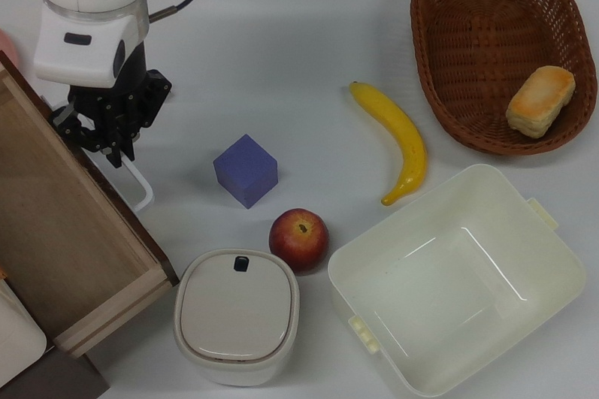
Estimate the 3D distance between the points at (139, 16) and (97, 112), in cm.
13.0
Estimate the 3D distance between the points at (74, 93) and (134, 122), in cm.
8.2
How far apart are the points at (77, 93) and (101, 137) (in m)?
0.075
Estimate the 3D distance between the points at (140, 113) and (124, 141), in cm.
3.7
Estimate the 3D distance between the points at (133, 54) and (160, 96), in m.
0.103
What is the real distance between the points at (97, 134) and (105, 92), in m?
0.090
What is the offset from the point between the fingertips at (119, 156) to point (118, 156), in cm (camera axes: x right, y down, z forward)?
0.4, 0.1, -2.1
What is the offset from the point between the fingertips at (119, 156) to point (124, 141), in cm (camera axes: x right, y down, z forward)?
1.1, -1.5, -2.1
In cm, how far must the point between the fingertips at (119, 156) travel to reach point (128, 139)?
3.8
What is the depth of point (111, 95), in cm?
63.3
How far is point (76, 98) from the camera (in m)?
0.653
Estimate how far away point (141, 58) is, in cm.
63.2
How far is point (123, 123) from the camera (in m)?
0.725
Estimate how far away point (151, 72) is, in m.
0.706
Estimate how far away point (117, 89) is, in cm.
63.0
